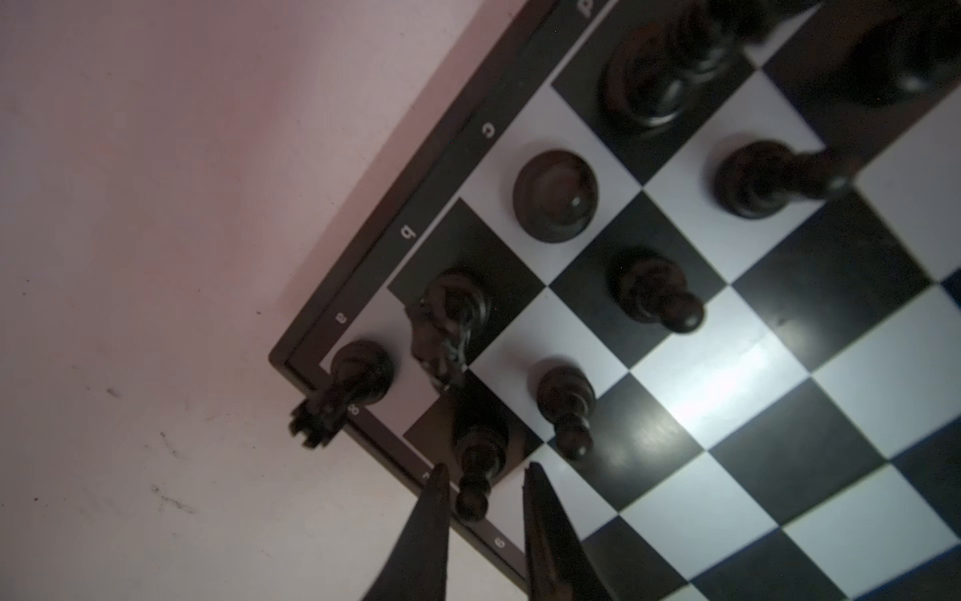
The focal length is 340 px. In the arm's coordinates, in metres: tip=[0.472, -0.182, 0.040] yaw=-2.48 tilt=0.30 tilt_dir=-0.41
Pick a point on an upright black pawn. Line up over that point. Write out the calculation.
Upright black pawn: pixel (479, 446)
Spot straight below the gripper: (479, 489)
Gap right in the image ≈ -0.001 m
Gap up in the image ≈ 0.011 m
Image right, in the arm's axes = (cos(yaw), sin(yaw)) = (cos(-2.48), sin(-2.48)) = (-0.789, -0.614)
Image up, in the arm's axes = (-sin(yaw), cos(yaw)) = (0.614, -0.789)
Move = gap right × image right + gap up × image up = -0.001 × (-0.789, -0.614) + 0.011 × (0.614, -0.789) = (0.008, -0.008) m
Goal = tip + move = (0.472, -0.182) + (0.008, -0.008) = (0.480, -0.190) m
Distance to move = √(0.008² + (-0.008)²) = 0.011 m
Lined up before the move (within 0.02 m)? 0.011 < 0.02, so yes
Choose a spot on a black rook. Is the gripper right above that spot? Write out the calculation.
Black rook: pixel (359, 371)
Spot straight below the gripper: (479, 489)
Gap right in the image ≈ -0.032 m
Gap up in the image ≈ 0.032 m
Image right, in the arm's axes = (cos(yaw), sin(yaw)) = (cos(-2.48), sin(-2.48)) = (-0.789, -0.614)
Image up, in the arm's axes = (-sin(yaw), cos(yaw)) = (0.614, -0.789)
Move = gap right × image right + gap up × image up = -0.032 × (-0.789, -0.614) + 0.032 × (0.614, -0.789) = (0.045, -0.006) m
Goal = tip + move = (0.472, -0.182) + (0.045, -0.006) = (0.517, -0.188) m
Distance to move = √(0.045² + (-0.006)²) = 0.045 m
Lined up (within 0.02 m)? 0.045 ≥ 0.02, so no
